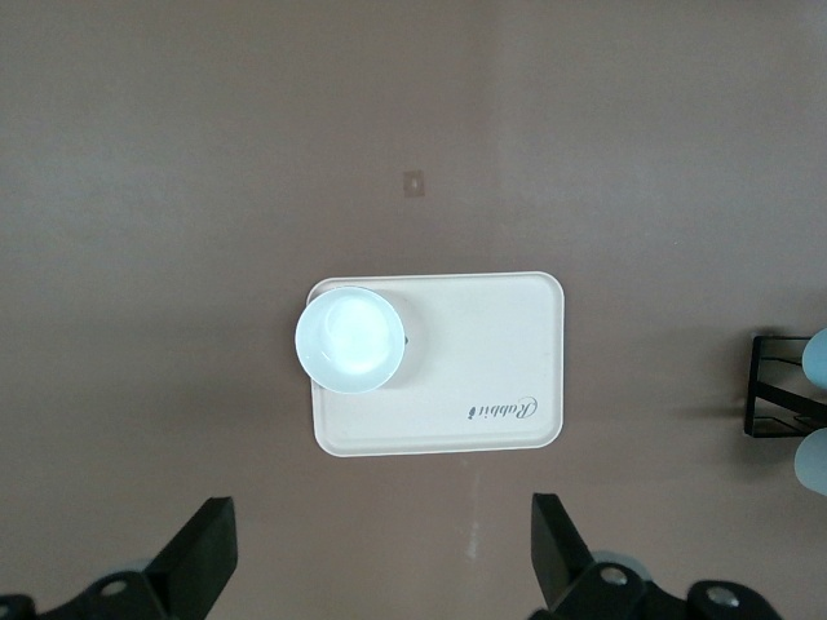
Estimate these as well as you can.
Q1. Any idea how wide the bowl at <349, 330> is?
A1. About 12.0 centimetres.

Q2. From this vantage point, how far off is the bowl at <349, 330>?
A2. About 58.2 centimetres.

